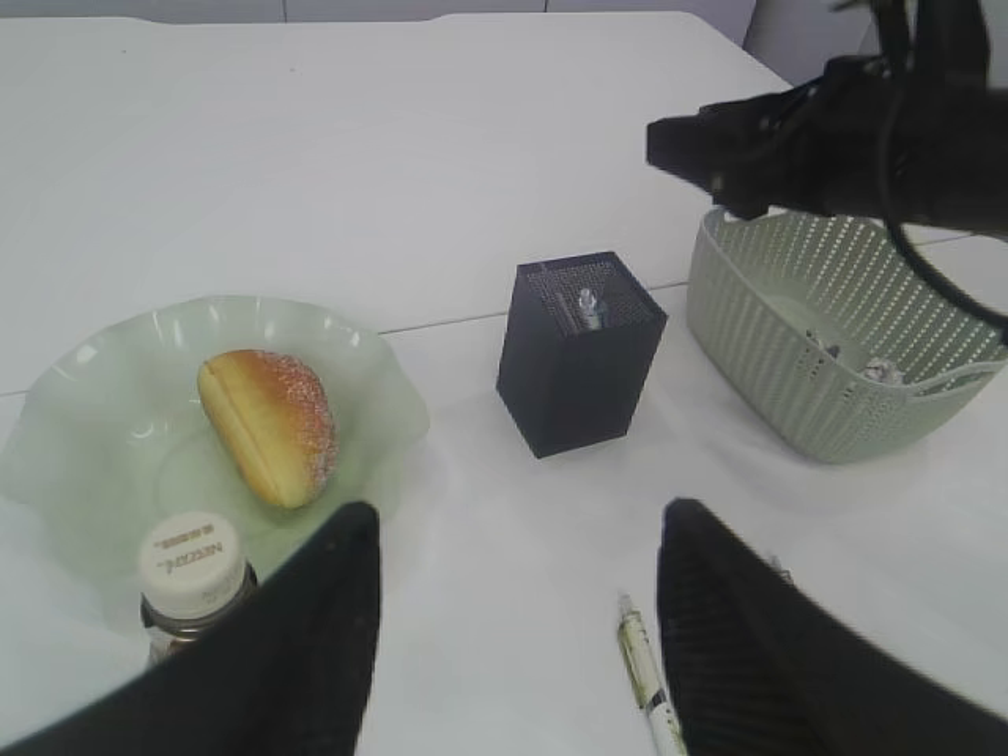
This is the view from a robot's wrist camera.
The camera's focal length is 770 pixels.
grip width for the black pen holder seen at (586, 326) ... 9 centimeters
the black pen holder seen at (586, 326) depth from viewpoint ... 45 centimeters
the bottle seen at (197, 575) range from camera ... 25 centimeters
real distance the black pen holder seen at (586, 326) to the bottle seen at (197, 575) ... 26 centimeters
